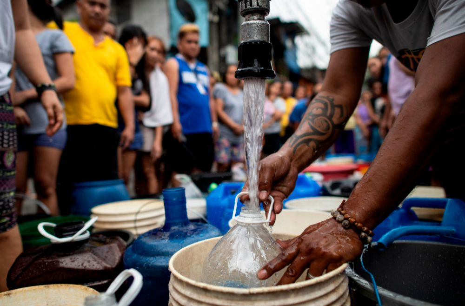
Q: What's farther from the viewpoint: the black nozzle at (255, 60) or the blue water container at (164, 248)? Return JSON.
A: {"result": "blue water container"}
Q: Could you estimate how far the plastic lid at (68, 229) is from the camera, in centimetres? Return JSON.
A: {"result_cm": 85}
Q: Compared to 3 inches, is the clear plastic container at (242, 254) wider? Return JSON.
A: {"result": true}
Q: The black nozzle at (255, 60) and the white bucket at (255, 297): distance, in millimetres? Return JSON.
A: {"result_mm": 397}
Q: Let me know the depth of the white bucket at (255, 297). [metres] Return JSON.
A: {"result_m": 0.52}
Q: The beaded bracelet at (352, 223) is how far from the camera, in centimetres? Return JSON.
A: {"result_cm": 65}
